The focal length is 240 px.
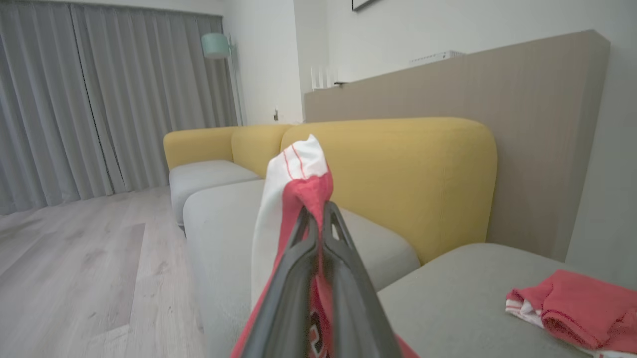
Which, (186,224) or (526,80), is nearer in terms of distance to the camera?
(526,80)

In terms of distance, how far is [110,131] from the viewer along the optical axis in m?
2.620

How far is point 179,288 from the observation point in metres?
1.075

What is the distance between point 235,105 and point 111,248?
2353mm

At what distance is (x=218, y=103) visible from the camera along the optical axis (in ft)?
10.424

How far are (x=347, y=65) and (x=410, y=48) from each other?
523 mm

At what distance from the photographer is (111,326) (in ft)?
2.859

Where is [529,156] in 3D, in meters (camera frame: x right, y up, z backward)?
(0.648, 0.104, -0.730)

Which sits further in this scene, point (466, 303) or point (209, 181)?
point (209, 181)

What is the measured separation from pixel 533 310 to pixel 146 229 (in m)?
2.084

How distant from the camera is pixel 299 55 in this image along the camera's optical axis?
1.699 meters

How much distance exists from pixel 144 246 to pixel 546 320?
1.814 m

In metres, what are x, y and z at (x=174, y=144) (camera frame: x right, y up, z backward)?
(-1.393, 0.446, -2.322)

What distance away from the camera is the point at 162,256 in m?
1.344

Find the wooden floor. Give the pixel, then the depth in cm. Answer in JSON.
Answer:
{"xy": [75, 259], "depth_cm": 136.1}

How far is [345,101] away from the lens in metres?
1.403

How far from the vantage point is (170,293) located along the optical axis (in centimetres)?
104.6

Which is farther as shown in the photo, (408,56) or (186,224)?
(408,56)
